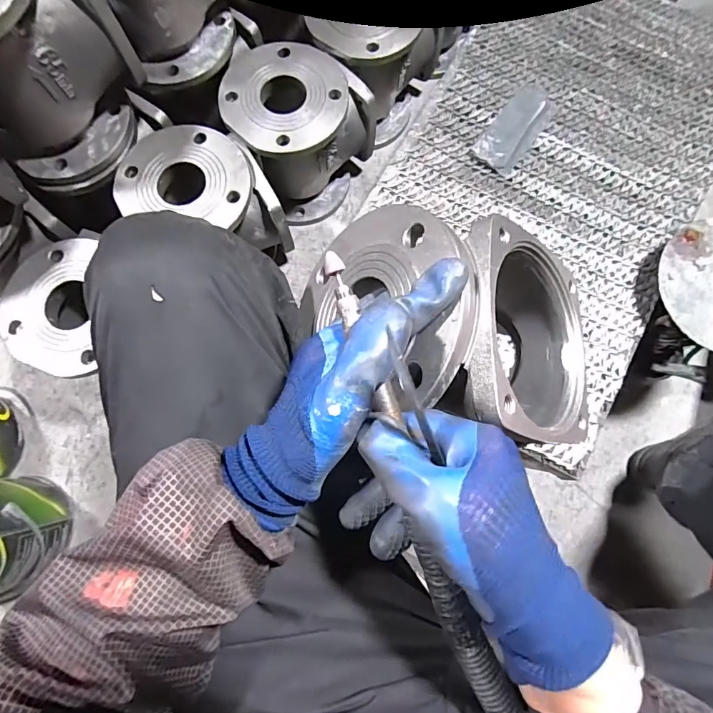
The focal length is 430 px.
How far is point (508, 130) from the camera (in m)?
0.568
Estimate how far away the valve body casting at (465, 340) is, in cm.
33.0
